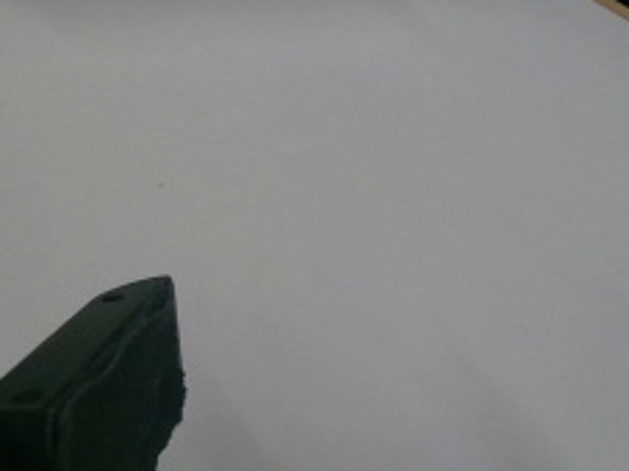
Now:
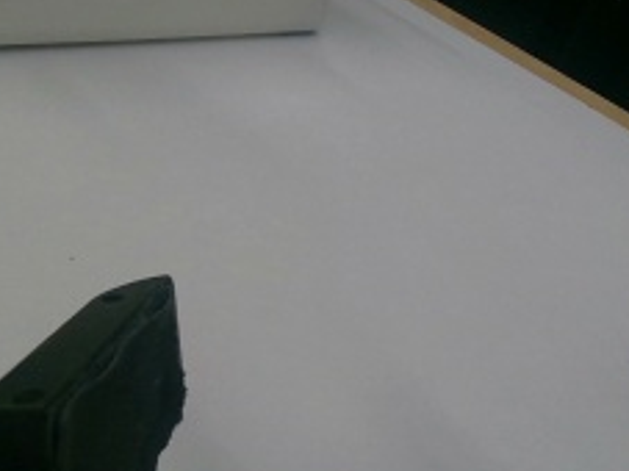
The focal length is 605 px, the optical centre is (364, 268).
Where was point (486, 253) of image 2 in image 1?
[577, 202]
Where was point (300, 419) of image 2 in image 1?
[389, 359]
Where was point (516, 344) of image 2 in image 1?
[611, 297]
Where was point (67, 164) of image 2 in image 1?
[152, 95]
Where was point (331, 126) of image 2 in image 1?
[413, 66]
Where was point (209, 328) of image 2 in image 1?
[295, 263]
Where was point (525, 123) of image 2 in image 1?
[615, 70]
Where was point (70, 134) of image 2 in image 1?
[154, 65]
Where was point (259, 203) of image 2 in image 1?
[342, 141]
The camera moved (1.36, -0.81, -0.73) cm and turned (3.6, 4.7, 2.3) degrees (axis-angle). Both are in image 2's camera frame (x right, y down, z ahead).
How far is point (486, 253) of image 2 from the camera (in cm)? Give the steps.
Same point in image 1: (577, 202)
Lens distortion: small
With the camera's turn undone = (577, 202) rotated by (-3.6, -4.7, -2.3) degrees = (520, 234)
Parallax in x = 520 - 486 = 34 px
Pixels from centre = 520 - 364 = 156 px
Depth = (focal length * move right - pixels from centre * move ahead) / parallax = (605 * 1.36 - 156 * (-0.73)) / 34 = (822.8 - (-113.88)) / 34 = 936.68 / 34 = 27.5 cm
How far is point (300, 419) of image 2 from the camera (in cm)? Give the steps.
Same point in image 1: (389, 359)
Lens distortion: small
With the camera's turn undone = (389, 359) rotated by (-3.6, -4.7, -2.3) degrees = (344, 398)
Parallax in x = 344 - 300 = 44 px
Pixels from centre = 344 - 364 = -20 px
Depth = (focal length * move right - pixels from centre * move ahead) / parallax = (605 * 1.36 - (-20) * (-0.73)) / 44 = (822.8 - 14.6) / 44 = 808.2 / 44 = 18.4 cm
